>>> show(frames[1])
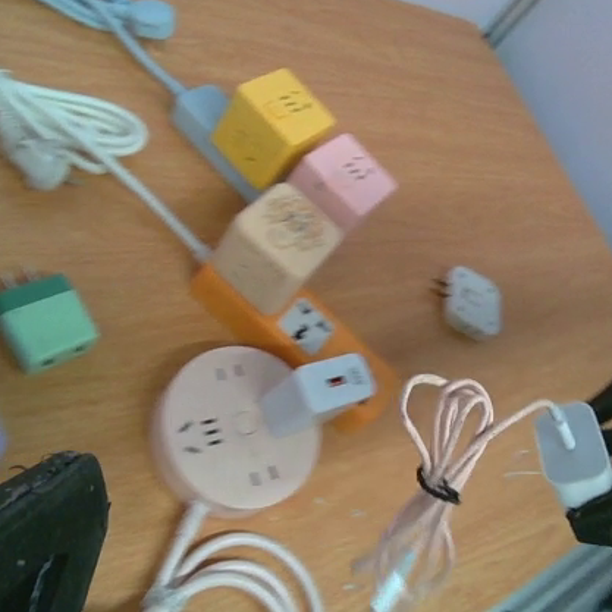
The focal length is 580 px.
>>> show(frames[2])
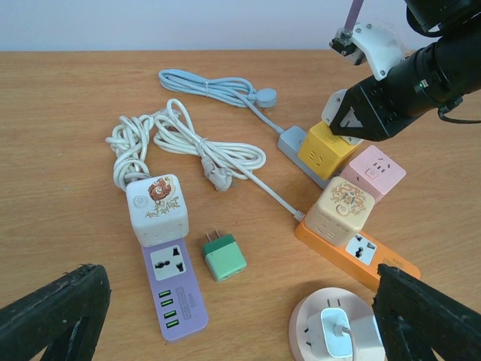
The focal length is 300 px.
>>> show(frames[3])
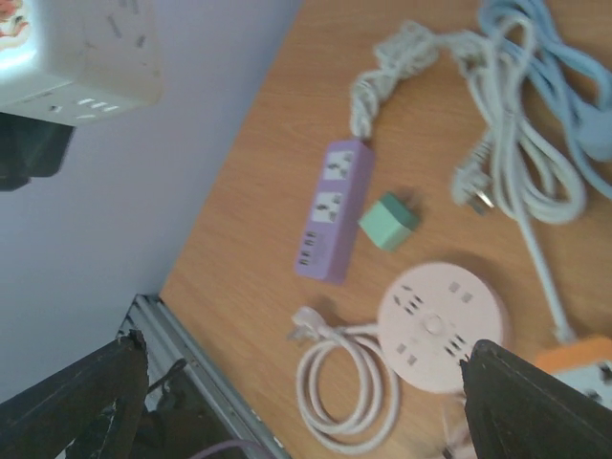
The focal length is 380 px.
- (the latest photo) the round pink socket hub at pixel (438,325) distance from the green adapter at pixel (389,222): 0.106 meters.
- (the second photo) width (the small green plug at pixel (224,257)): 0.043 meters.
